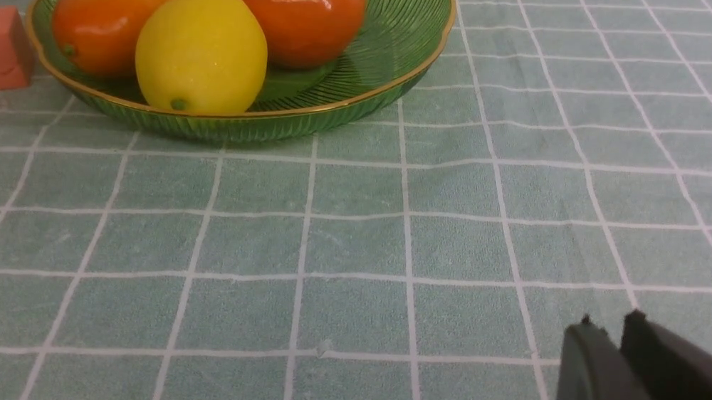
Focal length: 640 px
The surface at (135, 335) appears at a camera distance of 26 cm.
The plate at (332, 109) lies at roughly 32 cm from the camera.
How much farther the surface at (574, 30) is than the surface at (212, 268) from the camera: 16 cm.
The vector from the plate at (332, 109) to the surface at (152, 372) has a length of 15 cm.
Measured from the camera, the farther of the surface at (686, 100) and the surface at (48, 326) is the surface at (686, 100).
